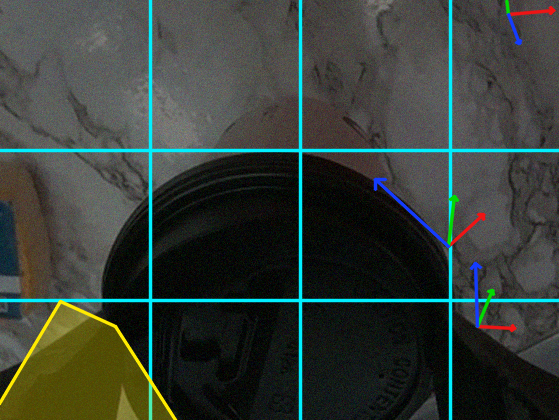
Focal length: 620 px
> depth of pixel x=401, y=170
296 mm
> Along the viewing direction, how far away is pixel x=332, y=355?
145 mm
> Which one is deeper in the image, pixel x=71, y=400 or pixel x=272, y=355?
pixel x=272, y=355
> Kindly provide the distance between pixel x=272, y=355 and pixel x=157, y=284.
32 mm
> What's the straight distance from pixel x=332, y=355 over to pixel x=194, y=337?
32 mm
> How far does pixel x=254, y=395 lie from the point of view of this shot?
150 mm
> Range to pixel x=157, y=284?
138 mm
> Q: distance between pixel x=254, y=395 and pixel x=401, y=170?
172 mm
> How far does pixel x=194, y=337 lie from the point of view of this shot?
143 mm
